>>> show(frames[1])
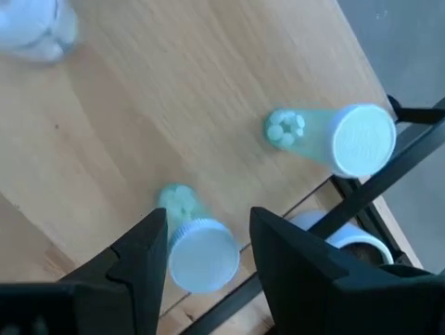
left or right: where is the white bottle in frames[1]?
left

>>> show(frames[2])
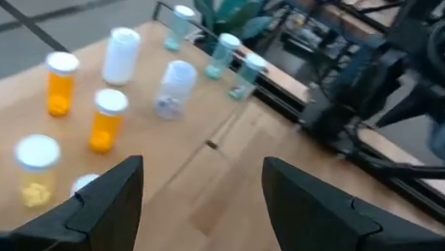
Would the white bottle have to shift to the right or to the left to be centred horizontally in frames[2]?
right

